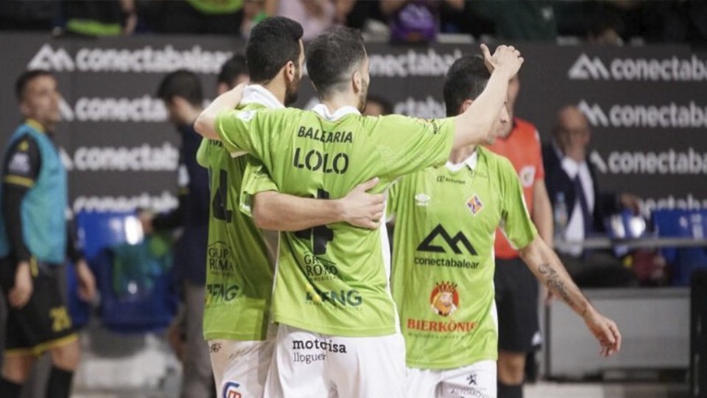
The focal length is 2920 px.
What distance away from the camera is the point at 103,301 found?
63.5ft

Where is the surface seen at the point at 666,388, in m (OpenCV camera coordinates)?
(2.05, 1.24, 19.12)

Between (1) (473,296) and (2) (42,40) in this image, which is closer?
(1) (473,296)

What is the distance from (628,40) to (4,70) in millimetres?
5578

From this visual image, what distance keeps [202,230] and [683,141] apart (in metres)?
6.62

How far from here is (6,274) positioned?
56.5ft

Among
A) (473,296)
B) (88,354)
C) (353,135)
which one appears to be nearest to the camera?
(353,135)

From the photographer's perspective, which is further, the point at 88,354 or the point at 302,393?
the point at 88,354

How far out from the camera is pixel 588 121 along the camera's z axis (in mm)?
22141

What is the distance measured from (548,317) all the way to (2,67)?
4.31m

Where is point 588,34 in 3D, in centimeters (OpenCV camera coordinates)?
(187, -131, 2314)

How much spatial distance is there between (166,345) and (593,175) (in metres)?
3.17

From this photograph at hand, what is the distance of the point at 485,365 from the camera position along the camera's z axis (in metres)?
11.5

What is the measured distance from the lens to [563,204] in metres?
19.9

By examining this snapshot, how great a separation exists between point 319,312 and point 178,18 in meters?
11.7

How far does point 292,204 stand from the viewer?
9633mm

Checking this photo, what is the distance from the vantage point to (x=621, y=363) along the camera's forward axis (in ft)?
62.9

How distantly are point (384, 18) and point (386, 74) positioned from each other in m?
0.96

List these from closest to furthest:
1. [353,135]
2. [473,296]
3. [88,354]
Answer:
1. [353,135]
2. [473,296]
3. [88,354]

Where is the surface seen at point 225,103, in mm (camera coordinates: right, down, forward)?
(-454, -339, 10375)

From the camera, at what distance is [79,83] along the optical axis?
20469 millimetres

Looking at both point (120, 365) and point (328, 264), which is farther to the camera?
point (120, 365)

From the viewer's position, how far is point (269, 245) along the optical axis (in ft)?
33.5
